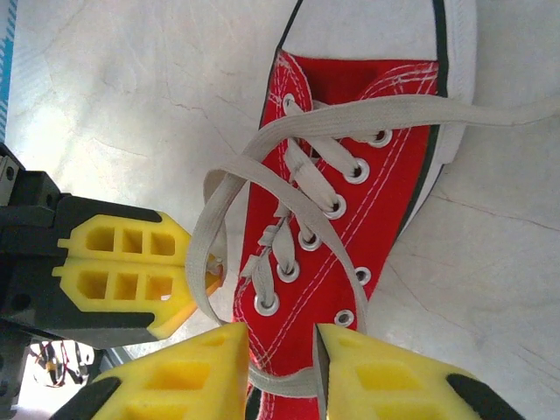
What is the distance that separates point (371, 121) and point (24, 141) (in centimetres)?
47.5

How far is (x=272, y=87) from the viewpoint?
159mm

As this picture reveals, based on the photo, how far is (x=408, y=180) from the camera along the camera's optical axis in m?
0.125

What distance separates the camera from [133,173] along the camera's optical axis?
290 millimetres

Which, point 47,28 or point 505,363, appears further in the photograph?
point 47,28

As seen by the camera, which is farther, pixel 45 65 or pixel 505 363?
pixel 45 65

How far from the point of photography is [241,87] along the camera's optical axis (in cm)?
21.3

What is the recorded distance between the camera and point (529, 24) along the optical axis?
127 millimetres

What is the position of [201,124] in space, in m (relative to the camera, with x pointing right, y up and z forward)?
(-0.051, 0.060, 0.236)

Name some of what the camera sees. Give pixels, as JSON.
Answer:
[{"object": "white lace", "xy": [289, 381]}]

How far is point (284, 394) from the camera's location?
124 mm

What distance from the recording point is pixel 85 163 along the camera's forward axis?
34.0 cm

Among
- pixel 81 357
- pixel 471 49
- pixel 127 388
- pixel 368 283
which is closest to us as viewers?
pixel 127 388

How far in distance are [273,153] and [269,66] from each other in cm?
6.9

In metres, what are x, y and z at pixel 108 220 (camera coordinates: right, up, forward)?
(-0.068, -0.004, 0.138)

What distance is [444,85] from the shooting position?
11.4 centimetres

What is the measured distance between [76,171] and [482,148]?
0.361 meters

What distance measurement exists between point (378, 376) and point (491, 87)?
12.4 cm
